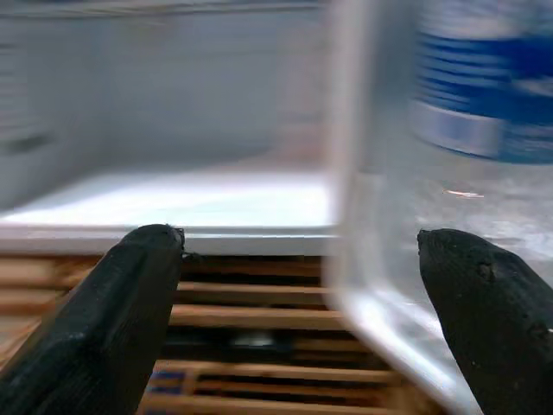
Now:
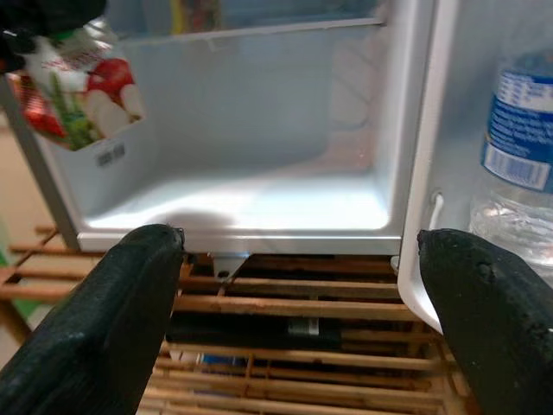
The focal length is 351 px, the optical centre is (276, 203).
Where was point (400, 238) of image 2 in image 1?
[349, 236]
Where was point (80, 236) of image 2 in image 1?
out of view
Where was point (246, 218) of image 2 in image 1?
[180, 214]
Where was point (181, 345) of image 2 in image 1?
hidden
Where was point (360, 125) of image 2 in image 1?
[316, 116]
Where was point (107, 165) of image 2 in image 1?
[23, 154]
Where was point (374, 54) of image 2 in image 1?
[327, 35]
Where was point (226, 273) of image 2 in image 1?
hidden
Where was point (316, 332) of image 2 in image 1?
[263, 343]
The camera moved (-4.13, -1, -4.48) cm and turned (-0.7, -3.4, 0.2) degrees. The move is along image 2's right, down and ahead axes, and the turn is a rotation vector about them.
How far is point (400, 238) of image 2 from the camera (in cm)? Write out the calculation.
Match in image 1: (349, 236)
Lens distortion: small
Without the rotation = (349, 236) rotated by (0.7, 3.4, -0.2) degrees = (371, 232)
Disparity in x = 371 - 400 = -29 px
Pixels from centre = 371 - 276 = 95 px
Depth = (focal length × move right - pixels from centre × move ahead) / disparity = (351 × (-4.13) - 95 × (-4.48)) / (-29) = (-1449.63 - (-425.6)) / (-29) = -1024.03 / (-29) = 35.3 cm
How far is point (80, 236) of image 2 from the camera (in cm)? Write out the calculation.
Match in image 1: out of view, so can't triangulate
Depth ≈ 41.1 cm
